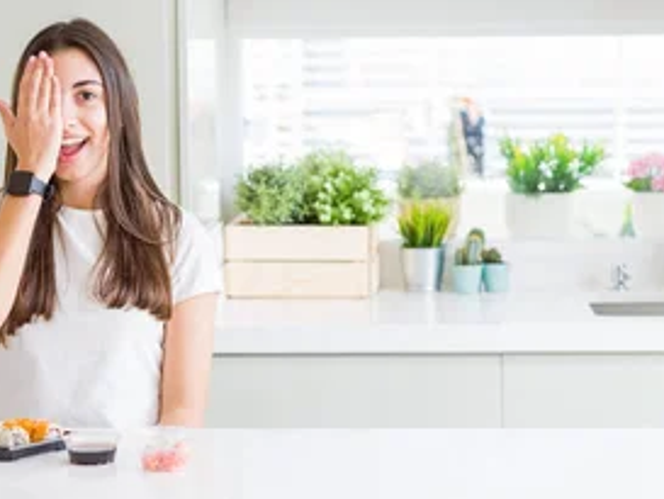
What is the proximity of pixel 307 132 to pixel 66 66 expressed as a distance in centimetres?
174

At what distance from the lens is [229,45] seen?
4.36m

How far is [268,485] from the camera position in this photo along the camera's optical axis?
2.15 meters

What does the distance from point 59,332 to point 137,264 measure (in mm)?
151

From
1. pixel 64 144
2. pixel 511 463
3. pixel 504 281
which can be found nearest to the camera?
pixel 511 463

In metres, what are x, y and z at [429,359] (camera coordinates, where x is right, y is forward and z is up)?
(0.19, 3.57, -0.21)

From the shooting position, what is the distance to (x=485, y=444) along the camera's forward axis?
2.40 meters

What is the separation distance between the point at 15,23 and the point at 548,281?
1.42 meters

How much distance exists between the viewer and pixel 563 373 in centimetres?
357

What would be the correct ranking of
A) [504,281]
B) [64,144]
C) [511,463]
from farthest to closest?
[504,281], [64,144], [511,463]

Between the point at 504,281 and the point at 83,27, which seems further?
the point at 504,281

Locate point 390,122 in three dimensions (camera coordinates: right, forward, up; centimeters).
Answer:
(14, 441, 30)

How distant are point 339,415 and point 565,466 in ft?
4.45

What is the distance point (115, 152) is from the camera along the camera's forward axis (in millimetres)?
2729

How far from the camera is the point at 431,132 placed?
14.4 ft

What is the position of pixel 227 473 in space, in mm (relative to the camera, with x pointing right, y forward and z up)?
(-126, 2224, -270)

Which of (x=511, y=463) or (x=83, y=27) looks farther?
(x=83, y=27)

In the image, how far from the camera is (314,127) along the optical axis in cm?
441

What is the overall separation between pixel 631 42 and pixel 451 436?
2104mm

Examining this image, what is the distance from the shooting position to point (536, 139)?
172 inches

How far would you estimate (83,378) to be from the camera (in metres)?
2.70

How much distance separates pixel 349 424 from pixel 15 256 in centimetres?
118

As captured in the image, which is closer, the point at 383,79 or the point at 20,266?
the point at 20,266
